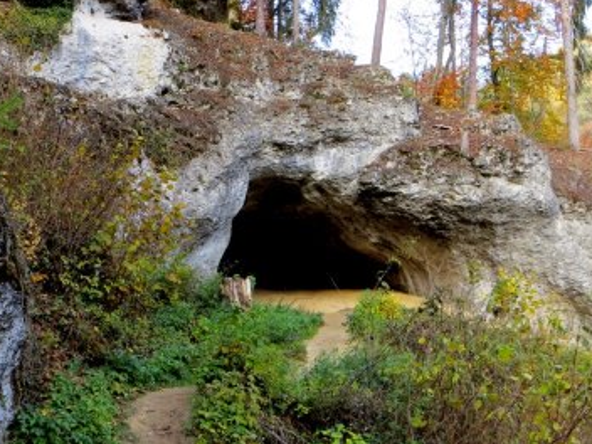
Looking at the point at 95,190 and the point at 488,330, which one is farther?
the point at 95,190

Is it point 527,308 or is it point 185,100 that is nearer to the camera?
point 527,308

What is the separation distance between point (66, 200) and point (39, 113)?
68.4 inches

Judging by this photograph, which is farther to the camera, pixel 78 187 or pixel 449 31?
pixel 449 31

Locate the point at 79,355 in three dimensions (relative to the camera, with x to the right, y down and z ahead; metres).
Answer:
(-2.63, 1.63, 8.01)

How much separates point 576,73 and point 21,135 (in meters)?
16.1

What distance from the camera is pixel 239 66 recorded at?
14.3 metres

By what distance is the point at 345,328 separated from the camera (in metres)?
12.2

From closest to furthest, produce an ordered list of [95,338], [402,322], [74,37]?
1. [95,338]
2. [402,322]
3. [74,37]

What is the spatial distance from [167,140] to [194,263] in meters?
2.37

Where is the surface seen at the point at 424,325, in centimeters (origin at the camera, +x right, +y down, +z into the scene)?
(170, 137, 871)

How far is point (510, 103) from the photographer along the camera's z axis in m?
21.3

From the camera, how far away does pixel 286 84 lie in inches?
573

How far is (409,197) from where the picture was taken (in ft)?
48.7

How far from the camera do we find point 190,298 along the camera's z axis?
1168 cm

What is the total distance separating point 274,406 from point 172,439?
4.33ft

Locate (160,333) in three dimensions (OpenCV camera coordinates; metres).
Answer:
(-2.00, 1.66, 9.74)

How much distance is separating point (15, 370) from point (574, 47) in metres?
18.3

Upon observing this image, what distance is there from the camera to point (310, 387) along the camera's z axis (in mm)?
7938

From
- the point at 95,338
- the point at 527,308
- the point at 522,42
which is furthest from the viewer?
the point at 522,42

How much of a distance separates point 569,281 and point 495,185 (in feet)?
9.94

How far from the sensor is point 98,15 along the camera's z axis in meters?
13.0

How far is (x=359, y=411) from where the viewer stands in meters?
7.30
